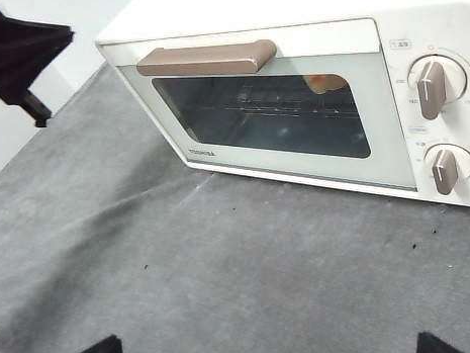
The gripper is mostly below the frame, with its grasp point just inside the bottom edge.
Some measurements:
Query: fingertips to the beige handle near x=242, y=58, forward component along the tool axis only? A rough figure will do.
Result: about 0.25 meters
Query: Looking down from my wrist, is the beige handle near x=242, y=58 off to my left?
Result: yes
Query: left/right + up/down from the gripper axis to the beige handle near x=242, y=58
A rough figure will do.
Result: left by 0.02 meters and up by 0.07 meters
